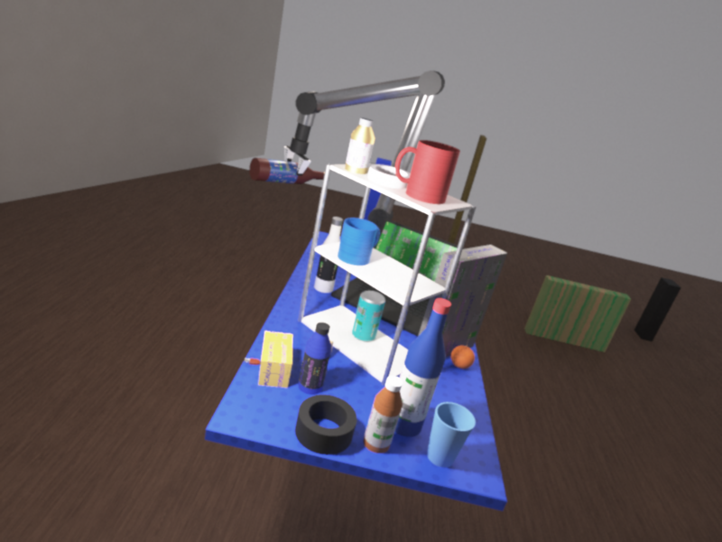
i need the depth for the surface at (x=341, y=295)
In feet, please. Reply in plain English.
Seen from the camera, the surface at (x=341, y=295) lies at a depth of 4.9 ft.
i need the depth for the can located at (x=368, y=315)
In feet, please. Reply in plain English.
The can located at (x=368, y=315) has a depth from the camera of 4.2 ft.
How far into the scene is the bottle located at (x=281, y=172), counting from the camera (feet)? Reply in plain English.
Seen from the camera, the bottle located at (x=281, y=172) lies at a depth of 5.6 ft.
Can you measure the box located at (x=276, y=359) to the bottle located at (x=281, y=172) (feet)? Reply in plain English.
The straight-line distance between the box located at (x=276, y=359) and the bottle located at (x=281, y=172) is 2.8 ft.
